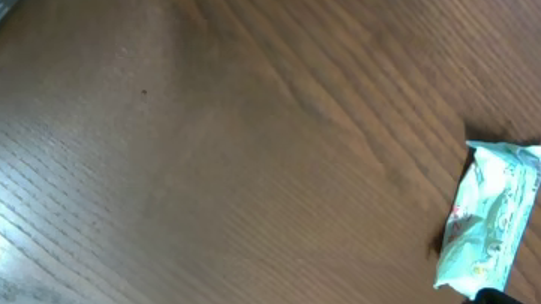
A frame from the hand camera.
Query: Tell me how wide the mint-green snack packet at (501, 181) is.
A. 1.0 inches
B. 2.0 inches
Result: B
